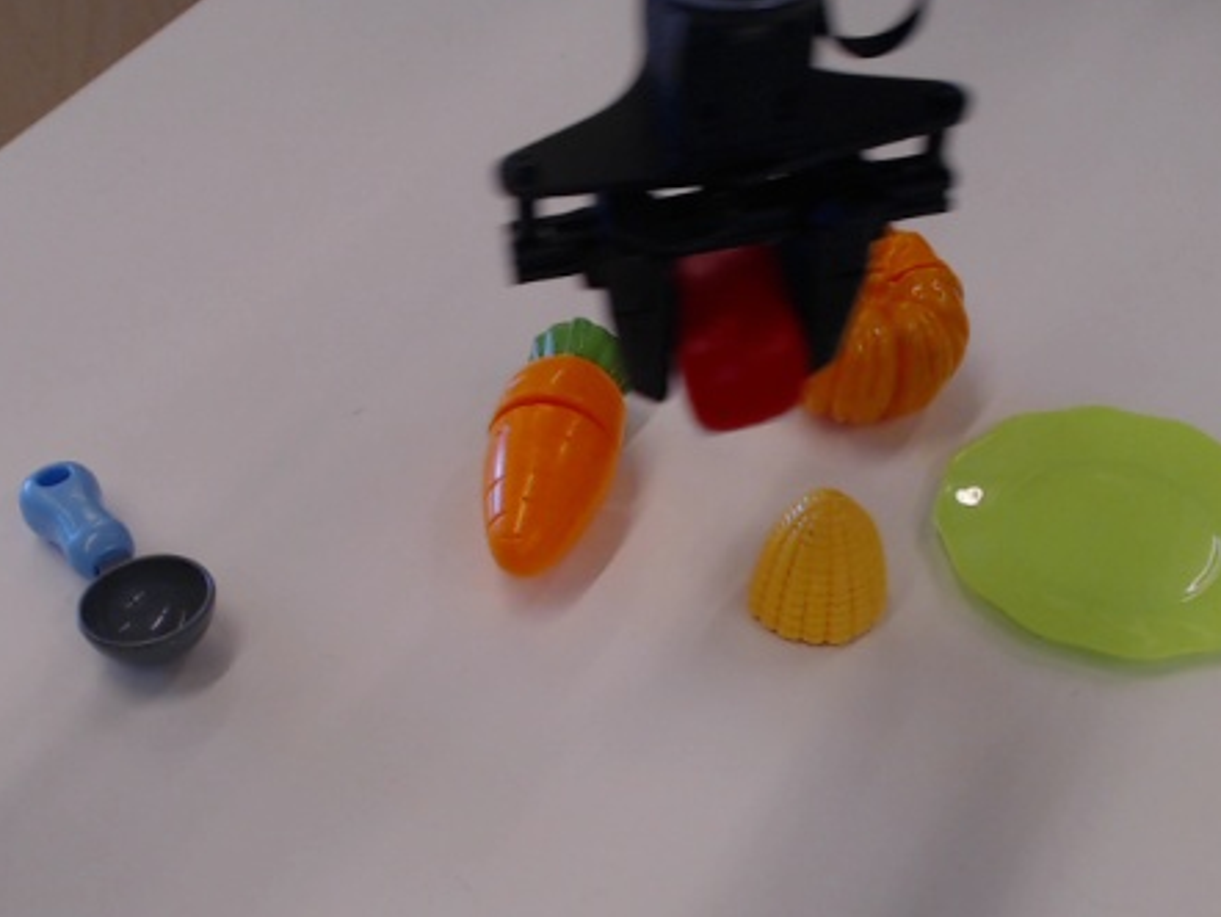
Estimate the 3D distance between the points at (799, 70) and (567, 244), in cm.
6.6
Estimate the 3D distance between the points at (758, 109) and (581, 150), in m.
0.04
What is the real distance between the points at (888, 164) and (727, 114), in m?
0.06
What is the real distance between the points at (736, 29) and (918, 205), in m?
0.09
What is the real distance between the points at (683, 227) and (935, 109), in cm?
6.1
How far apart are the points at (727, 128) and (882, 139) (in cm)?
3.8
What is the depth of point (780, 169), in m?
0.36
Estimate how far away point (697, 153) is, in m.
0.36
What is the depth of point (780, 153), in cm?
36.0
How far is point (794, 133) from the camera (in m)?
0.36
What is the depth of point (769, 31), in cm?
32.3
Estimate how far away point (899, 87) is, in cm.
37.5
